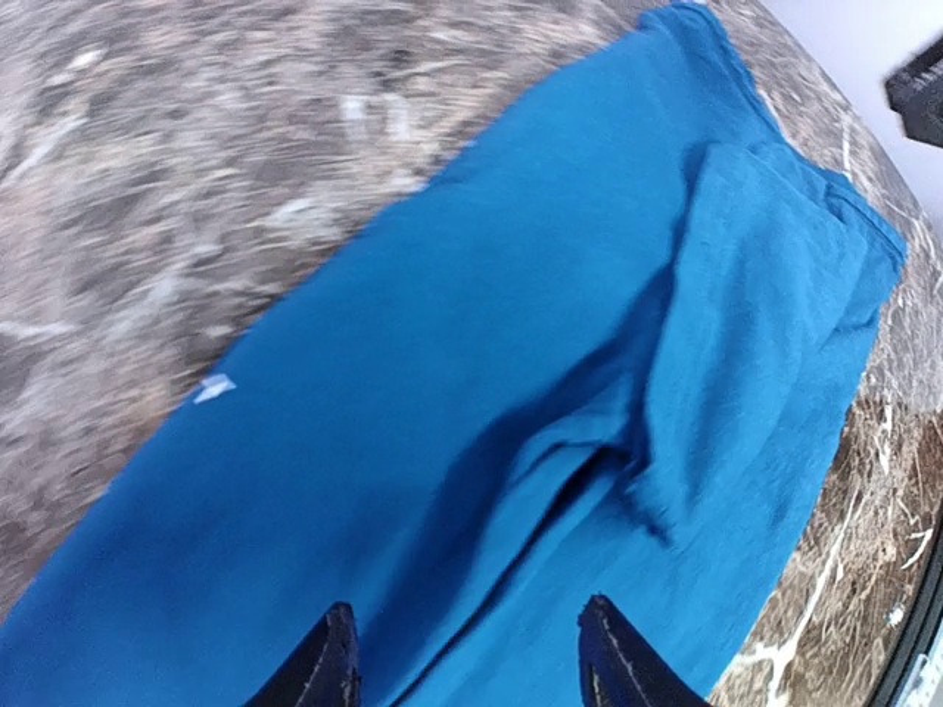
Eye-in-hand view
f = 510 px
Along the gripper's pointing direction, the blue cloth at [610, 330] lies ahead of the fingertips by 3.7 inches.
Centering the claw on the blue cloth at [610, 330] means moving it 1.9 inches right and 1.0 inches up.
